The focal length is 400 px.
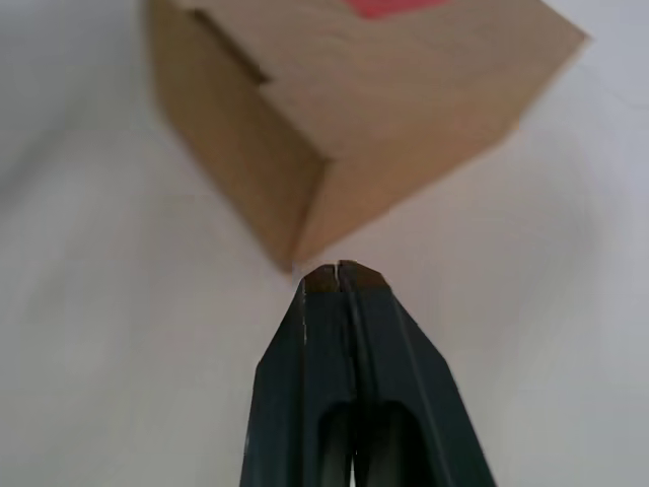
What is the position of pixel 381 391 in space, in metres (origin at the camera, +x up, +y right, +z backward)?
(-0.021, 0.009, -0.057)

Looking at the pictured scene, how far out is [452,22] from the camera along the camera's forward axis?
0.146 m

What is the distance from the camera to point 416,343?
0.064m

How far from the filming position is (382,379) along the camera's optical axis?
0.190 ft

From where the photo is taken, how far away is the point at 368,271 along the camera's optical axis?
0.079 meters

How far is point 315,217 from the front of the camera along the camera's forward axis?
12.2 centimetres

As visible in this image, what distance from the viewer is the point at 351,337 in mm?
64

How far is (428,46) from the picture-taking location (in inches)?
5.30

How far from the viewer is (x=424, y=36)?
13.7 cm

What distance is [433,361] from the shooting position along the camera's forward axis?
6.2cm

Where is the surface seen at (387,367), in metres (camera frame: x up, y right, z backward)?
(-0.019, 0.010, -0.059)
